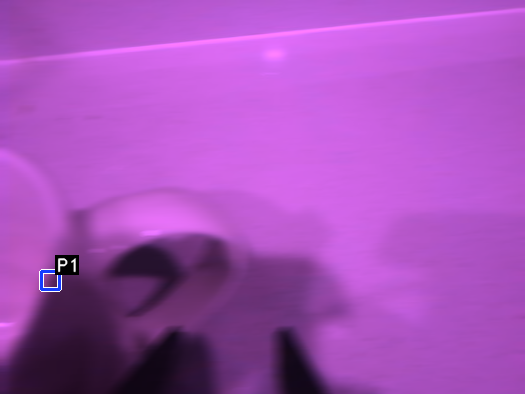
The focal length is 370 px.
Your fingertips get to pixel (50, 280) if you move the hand 1.3 inches left, 1.2 inches up and 0.4 inches back.
